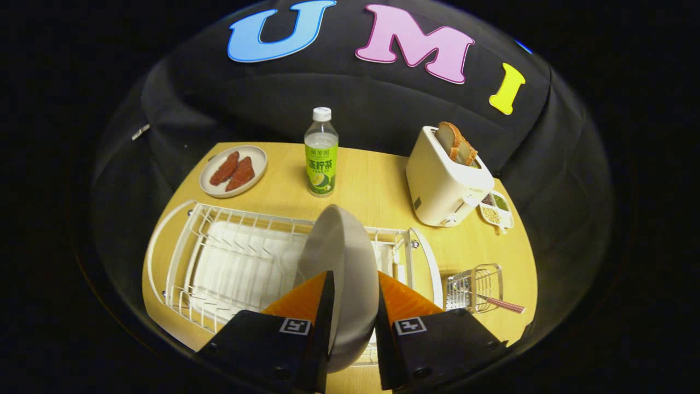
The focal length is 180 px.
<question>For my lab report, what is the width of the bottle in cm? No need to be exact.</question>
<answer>6cm</answer>
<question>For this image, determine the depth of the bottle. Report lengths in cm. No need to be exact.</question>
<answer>29cm</answer>
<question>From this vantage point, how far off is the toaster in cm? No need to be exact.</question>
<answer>28cm</answer>
